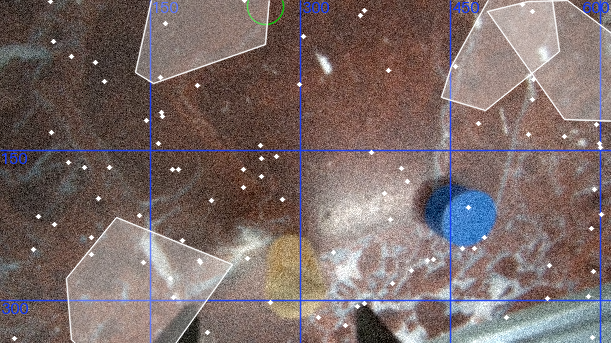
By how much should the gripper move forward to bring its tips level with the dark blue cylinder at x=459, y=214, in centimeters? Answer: 4.5 centimetres
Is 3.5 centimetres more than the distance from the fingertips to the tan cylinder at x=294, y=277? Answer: Yep
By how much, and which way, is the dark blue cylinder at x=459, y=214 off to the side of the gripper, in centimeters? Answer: 9.9 centimetres to the right
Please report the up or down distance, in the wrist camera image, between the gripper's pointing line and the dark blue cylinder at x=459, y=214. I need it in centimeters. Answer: 1.8 centimetres up
